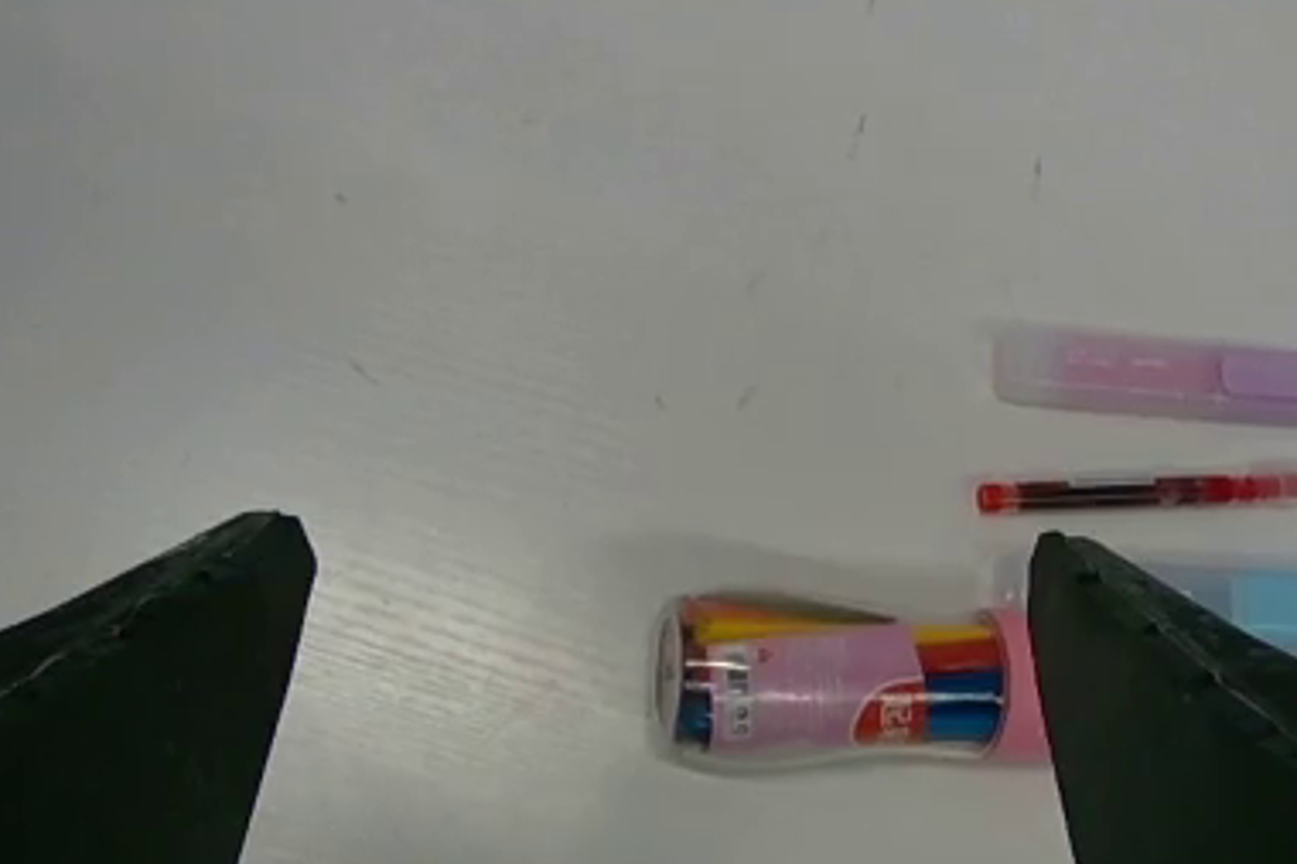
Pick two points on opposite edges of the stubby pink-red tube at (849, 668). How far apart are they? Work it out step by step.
Actual size ≈ 3.9 cm
Edge pixels: (849, 612), (849, 759)
Size in pixels = 759 - 612 = 147 px
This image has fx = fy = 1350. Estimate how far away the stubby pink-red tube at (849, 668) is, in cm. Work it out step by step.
Depth = focal length × actual size / size in pixels = 1350 × 3.9 / 147 = 35.8 cm
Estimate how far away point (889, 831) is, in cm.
38.9
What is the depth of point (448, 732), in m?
0.376
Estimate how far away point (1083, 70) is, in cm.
47.3
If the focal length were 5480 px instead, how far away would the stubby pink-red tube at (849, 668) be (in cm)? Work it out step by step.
Depth = focal length × actual size / size in pixels = 5480 × 3.9 / 147 = 145.4 cm
